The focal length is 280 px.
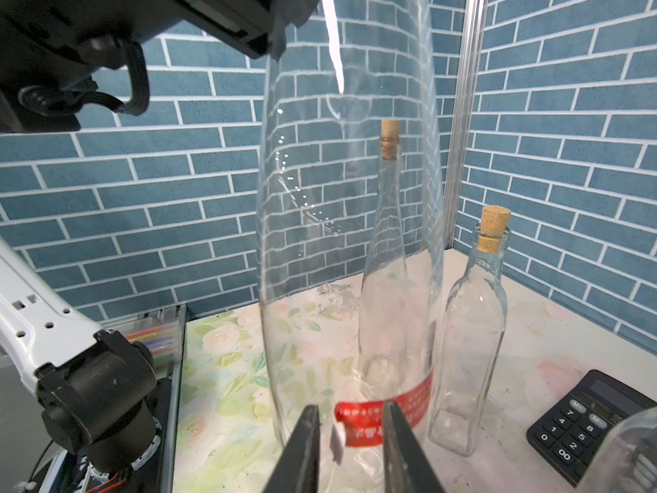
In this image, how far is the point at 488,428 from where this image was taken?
1.126ft

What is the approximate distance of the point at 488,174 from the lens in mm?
688

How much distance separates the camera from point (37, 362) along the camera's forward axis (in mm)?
258

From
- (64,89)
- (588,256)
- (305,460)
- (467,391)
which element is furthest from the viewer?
(588,256)

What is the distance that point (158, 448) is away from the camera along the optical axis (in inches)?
13.56

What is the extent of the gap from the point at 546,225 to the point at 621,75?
0.262 meters

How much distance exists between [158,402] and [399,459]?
452 mm

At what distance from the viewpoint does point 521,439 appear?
32.8 cm

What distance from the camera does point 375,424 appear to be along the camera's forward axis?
125mm

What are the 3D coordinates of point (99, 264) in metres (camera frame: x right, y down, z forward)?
(-0.424, 0.033, 0.538)

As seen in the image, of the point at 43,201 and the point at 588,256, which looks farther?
the point at 588,256

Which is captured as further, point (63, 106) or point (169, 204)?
point (169, 204)

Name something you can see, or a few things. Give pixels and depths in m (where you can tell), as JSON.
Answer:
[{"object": "tall clear glass bottle", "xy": [329, 213]}, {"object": "black calculator", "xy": [586, 422], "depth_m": 0.316}, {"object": "red label", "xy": [362, 416]}]

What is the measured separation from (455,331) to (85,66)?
31.9 centimetres

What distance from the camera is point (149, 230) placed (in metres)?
0.548

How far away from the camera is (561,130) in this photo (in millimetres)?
523

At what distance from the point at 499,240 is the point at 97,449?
44.3cm

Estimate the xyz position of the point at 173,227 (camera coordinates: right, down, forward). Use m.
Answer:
(-0.302, -0.033, 0.563)
